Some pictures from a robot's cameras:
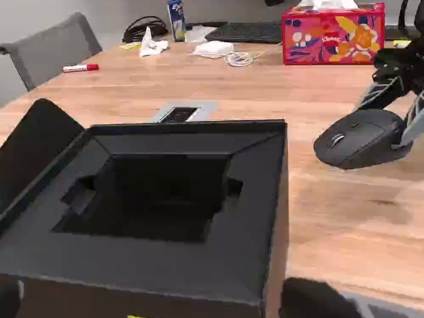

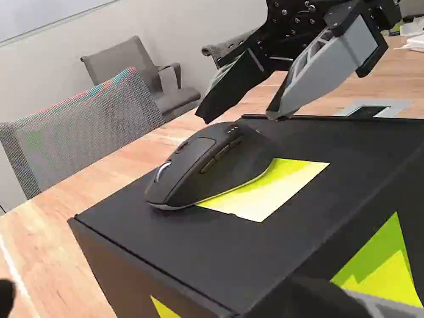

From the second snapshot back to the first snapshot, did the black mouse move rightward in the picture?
Yes.

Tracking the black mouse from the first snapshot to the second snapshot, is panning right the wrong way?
Yes.

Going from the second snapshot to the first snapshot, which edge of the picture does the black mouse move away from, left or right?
Left.

